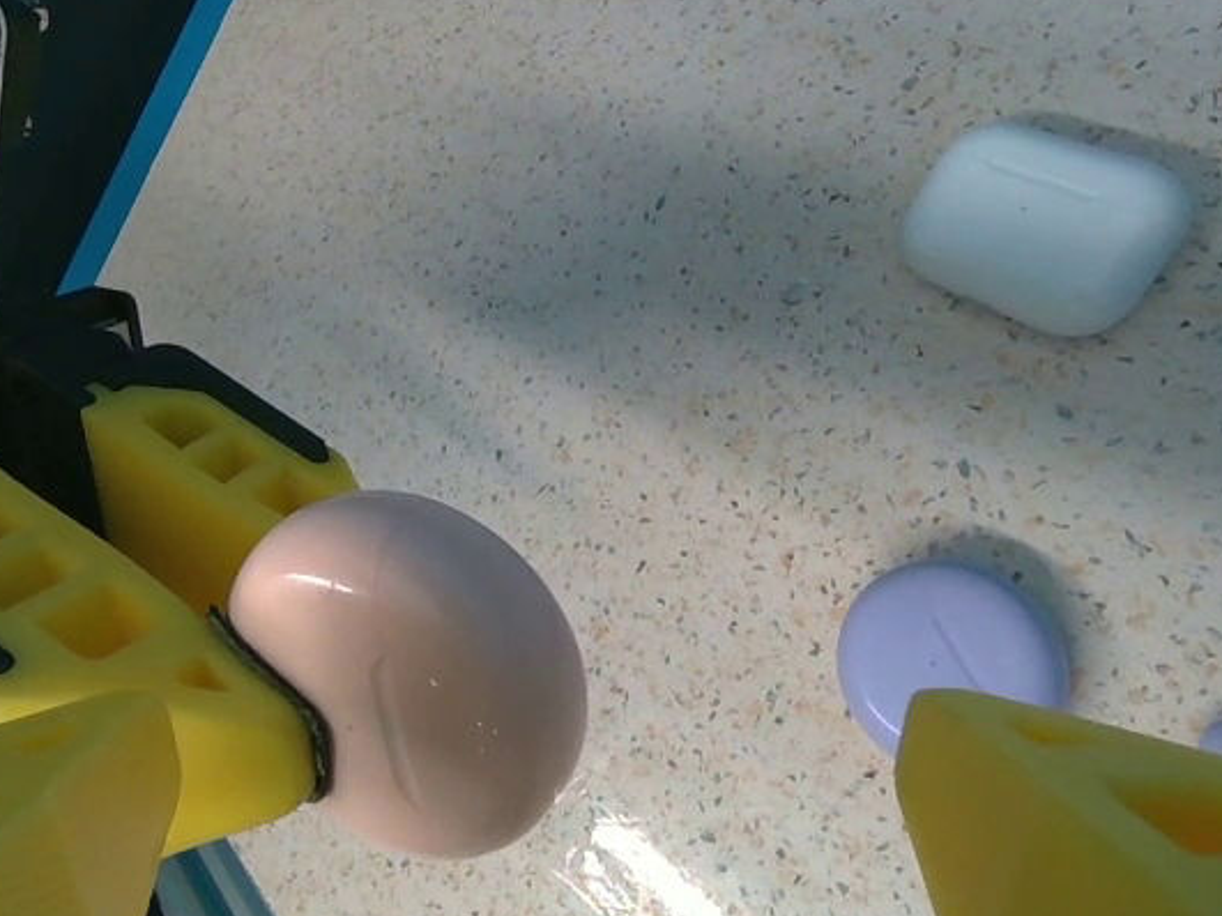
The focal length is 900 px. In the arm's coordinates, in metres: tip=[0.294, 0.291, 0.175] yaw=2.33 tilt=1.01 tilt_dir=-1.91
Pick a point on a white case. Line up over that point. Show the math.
White case: at (1050, 229)
Going straight down, the gripper lands at: (583, 737)
Gap right in the image ~ 0.051 m
Gap up in the image ~ 0.115 m
Image right, in the arm's axes = (cos(yaw), sin(yaw)) = (cos(2.33), sin(2.33)) = (-0.688, 0.725)
Image up, in the arm's axes = (-sin(yaw), cos(yaw)) = (-0.725, -0.688)
Move = gap right * image right + gap up * image up = 0.051 * (-0.688, 0.725) + 0.115 * (-0.725, -0.688) = (-0.118, -0.042) m
Goal = tip + move = (0.294, 0.291) + (-0.118, -0.042) = (0.176, 0.249) m
Distance to move = sqrt((-0.118)**2 + (-0.042)**2) = 0.125 m
Lined up already (within 0.02 m)? 0.125 >= 0.02, so no
